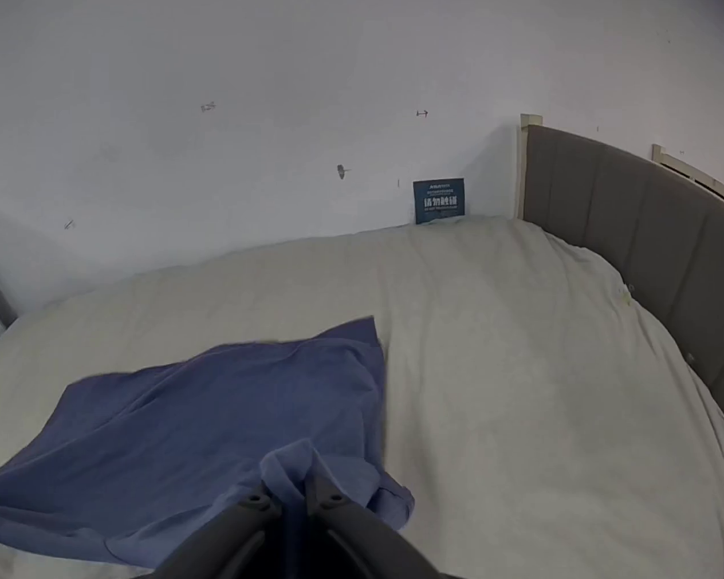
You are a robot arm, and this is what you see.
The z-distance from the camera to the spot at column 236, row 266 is 87.1 cm.
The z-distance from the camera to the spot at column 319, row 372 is 45.9 cm.
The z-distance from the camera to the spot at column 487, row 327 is 54.8 cm.
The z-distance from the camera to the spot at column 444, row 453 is 36.1 cm.
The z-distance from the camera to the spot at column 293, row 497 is 8.3 cm.
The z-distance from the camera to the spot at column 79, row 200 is 81.0 cm.
